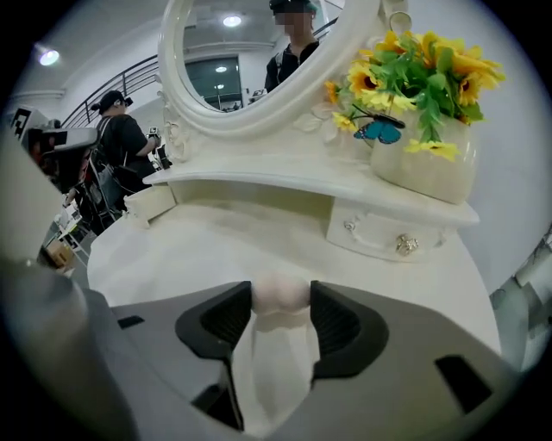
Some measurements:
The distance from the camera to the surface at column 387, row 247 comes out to 0.123m.
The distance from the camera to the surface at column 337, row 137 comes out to 0.181m.
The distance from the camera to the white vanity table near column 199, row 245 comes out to 0.192m.
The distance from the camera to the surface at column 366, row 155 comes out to 0.171m.
